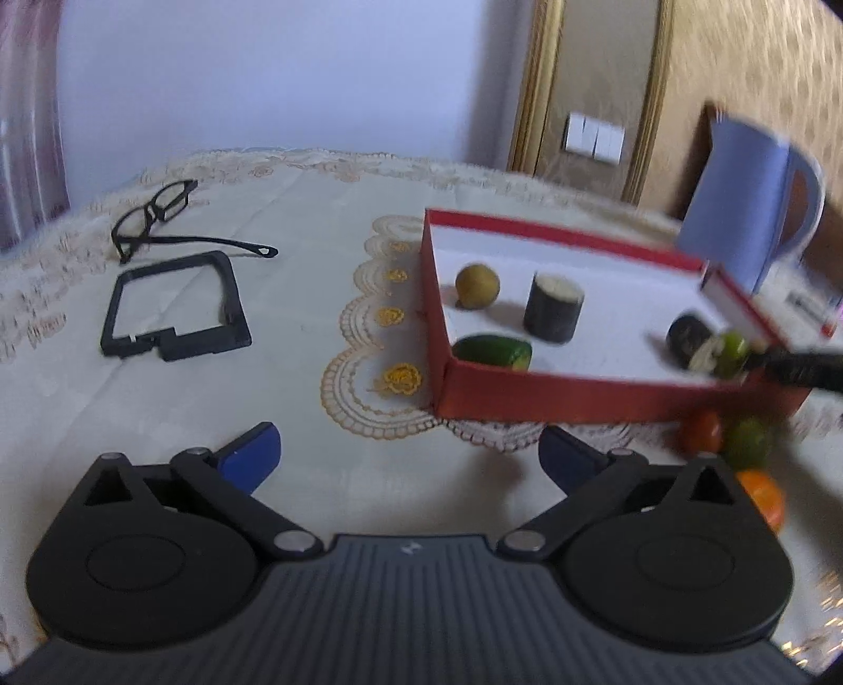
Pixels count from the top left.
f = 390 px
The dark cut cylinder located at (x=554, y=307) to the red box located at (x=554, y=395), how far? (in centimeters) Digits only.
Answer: 6.7
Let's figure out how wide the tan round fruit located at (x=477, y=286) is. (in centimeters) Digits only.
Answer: 2.8
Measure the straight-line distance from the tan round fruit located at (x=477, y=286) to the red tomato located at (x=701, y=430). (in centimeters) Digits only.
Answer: 15.2
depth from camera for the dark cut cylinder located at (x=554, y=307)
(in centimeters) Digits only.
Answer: 20.9
